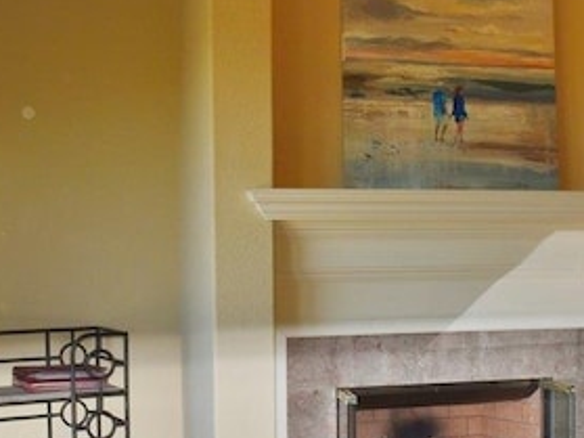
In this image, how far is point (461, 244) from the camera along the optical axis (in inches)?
173

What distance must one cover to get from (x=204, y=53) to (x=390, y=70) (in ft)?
2.55

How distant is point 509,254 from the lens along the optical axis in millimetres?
4446

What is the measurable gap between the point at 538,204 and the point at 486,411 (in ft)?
3.28

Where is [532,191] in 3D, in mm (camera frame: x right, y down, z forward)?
(978, -111, 4315)

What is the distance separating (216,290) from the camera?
403cm

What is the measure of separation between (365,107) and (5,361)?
184 cm

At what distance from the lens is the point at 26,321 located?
4586 mm

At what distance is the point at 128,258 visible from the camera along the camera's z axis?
470cm

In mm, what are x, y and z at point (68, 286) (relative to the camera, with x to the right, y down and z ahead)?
(-955, 289, 4632)

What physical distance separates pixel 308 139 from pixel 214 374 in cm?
102

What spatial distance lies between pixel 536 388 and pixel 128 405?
177 centimetres

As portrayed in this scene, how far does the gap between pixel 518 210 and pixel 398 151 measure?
0.54 metres

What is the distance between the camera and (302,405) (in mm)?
4305

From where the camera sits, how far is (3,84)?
181 inches

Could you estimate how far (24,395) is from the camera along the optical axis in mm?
4156

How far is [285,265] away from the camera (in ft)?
13.8

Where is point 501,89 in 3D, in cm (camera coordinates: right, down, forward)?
(88, -55, 451)
